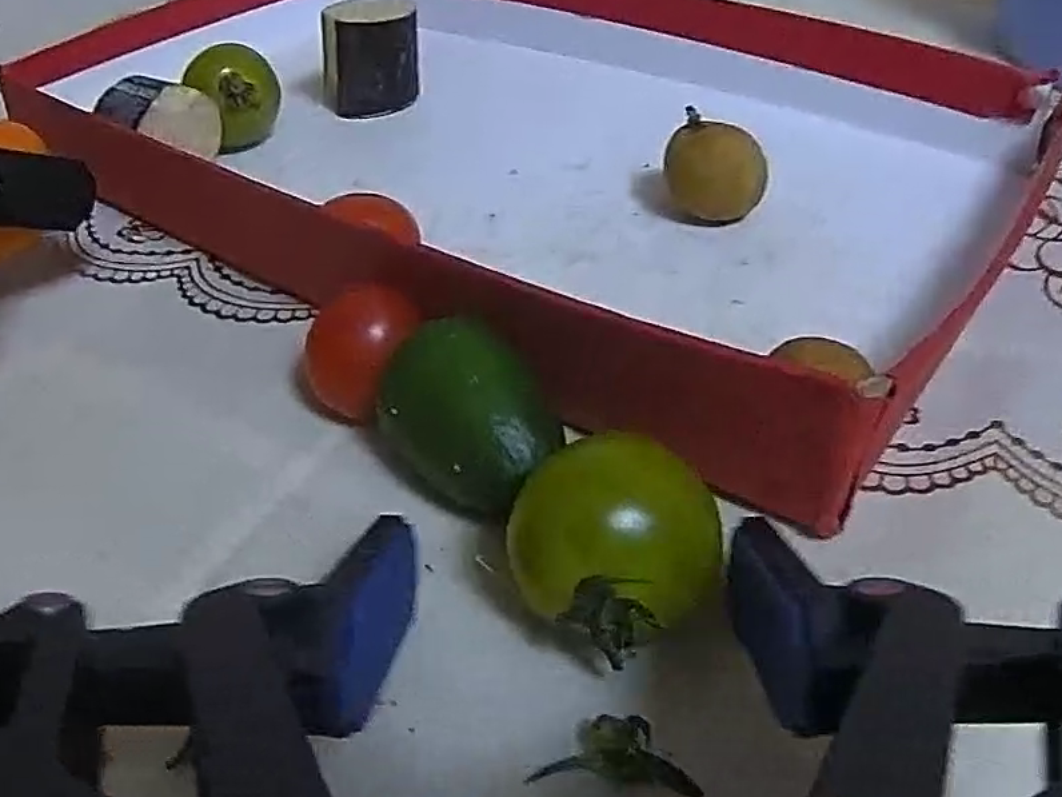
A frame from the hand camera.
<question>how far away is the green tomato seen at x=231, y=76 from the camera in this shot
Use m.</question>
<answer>0.297 metres</answer>
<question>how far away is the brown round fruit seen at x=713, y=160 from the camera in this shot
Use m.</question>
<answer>0.263 metres</answer>
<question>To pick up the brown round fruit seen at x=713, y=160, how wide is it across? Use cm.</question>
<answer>2.9 centimetres</answer>
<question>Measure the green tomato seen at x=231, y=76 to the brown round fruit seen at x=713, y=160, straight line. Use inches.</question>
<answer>6.0 inches</answer>
